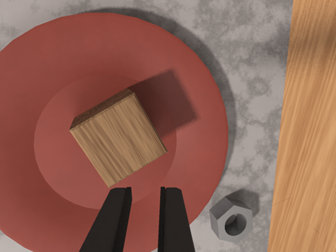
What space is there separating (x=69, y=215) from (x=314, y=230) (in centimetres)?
28.7

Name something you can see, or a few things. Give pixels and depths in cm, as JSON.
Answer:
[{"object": "plate", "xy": [74, 83], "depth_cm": 22.7}, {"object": "cube", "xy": [118, 137], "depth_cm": 19.3}, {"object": "nut", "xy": [235, 226], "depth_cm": 29.2}]

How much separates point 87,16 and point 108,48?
2.8cm

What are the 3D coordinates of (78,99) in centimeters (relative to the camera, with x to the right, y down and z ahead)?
(-7.5, -2.2, 23.0)

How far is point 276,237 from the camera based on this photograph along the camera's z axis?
32.2 cm

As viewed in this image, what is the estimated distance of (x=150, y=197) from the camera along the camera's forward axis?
264 millimetres

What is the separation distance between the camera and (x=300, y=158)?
1.013ft

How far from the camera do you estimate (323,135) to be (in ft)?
1.018

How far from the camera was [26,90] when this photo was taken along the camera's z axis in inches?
8.39

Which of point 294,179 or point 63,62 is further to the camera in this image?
point 294,179

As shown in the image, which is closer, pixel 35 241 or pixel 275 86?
pixel 35 241

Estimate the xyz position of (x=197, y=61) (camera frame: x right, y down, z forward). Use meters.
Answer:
(0.025, -0.055, 0.236)

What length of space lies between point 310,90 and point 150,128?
19.5cm

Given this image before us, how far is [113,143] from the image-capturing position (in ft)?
0.635

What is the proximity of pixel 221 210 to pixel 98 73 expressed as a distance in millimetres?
178

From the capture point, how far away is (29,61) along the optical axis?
0.676ft

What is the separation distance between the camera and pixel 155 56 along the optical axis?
0.231 metres

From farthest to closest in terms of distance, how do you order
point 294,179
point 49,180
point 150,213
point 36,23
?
point 294,179 > point 150,213 > point 49,180 > point 36,23
